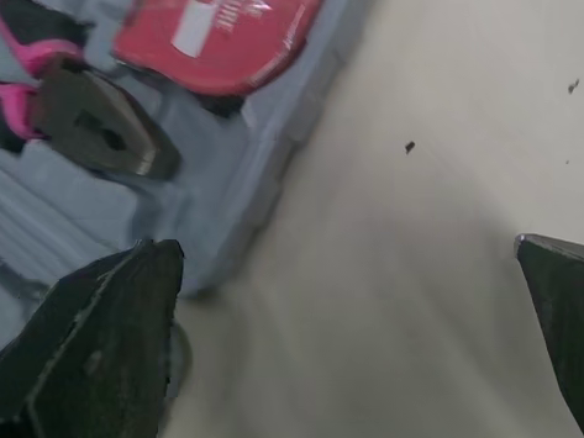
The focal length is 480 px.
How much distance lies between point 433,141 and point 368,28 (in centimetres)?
3.6

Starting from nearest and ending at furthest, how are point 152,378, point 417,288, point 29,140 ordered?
point 152,378 → point 417,288 → point 29,140

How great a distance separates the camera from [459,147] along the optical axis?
117 millimetres

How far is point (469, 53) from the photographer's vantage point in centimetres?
11.7

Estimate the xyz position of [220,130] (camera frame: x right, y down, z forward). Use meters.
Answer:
(-0.021, -0.026, 0.140)

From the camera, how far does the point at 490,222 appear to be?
112 millimetres

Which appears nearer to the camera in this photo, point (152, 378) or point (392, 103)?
point (152, 378)

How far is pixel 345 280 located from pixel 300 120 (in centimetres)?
4.4

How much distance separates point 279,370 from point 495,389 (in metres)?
0.056

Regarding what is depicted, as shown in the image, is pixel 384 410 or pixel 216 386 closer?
pixel 384 410

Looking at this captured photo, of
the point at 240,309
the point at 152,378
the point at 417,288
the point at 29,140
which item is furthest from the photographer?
the point at 29,140

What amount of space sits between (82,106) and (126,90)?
0.014 metres

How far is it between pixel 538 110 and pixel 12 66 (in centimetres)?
17.7

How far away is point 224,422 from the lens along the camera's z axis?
14.2 cm

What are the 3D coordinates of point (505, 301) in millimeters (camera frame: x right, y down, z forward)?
(49, 19, 110)

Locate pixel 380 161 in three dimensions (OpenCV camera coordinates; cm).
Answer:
(2.3, -1.5, 12.5)

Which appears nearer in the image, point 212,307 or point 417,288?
point 417,288

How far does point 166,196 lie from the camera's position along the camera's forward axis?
14.7cm

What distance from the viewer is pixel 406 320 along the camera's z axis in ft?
0.394

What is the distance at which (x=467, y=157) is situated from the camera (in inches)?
4.55

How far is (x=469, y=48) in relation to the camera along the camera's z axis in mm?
117

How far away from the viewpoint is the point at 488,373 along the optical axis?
0.364ft

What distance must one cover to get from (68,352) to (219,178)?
86 mm
